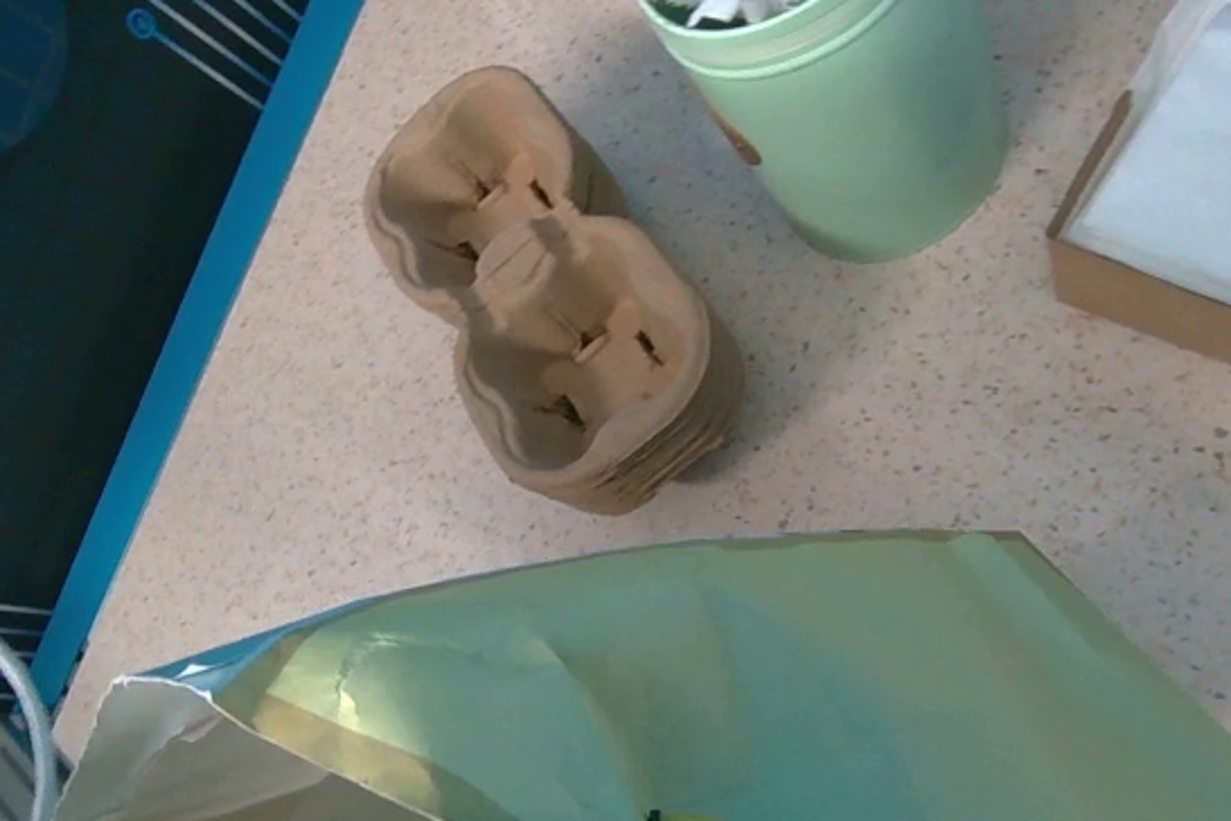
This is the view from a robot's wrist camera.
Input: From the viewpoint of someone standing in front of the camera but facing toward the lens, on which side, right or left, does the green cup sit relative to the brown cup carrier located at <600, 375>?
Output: left
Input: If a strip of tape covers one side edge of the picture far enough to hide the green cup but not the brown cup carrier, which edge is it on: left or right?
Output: right
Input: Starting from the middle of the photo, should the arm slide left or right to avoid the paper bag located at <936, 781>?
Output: left
